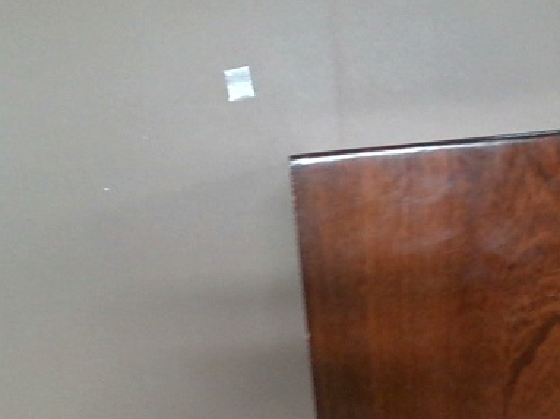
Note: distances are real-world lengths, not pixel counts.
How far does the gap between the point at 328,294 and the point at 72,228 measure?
336mm

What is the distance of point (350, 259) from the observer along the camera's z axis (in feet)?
1.146

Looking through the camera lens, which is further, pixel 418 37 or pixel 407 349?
pixel 418 37

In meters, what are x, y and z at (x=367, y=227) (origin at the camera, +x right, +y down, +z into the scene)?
(0.054, 0.011, 0.347)

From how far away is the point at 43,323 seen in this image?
0.598 meters

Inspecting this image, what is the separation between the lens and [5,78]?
1.900 feet

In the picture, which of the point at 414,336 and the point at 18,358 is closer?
the point at 414,336

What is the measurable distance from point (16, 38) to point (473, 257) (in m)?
0.479

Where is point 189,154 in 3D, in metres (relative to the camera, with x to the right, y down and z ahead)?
(-0.088, -0.053, 0.568)

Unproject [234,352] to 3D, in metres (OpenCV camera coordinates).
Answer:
(-0.046, 0.148, 0.580)

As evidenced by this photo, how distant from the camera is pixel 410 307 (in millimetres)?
348

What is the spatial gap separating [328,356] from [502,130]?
1.006 ft

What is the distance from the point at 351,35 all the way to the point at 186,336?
0.339m

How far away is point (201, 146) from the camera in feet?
1.856

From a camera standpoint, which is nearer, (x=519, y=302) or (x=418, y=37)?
(x=519, y=302)

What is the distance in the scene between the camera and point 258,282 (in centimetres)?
57.1

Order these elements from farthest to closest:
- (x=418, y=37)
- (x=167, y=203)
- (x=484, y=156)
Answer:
1. (x=167, y=203)
2. (x=418, y=37)
3. (x=484, y=156)

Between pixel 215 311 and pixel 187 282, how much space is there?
0.134ft

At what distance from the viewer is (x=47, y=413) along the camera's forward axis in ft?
1.991

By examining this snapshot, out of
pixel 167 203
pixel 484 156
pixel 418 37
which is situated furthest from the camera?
pixel 167 203

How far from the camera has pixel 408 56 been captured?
53.8 centimetres

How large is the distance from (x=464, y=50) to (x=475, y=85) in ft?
0.113

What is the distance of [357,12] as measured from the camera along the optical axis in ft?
1.768
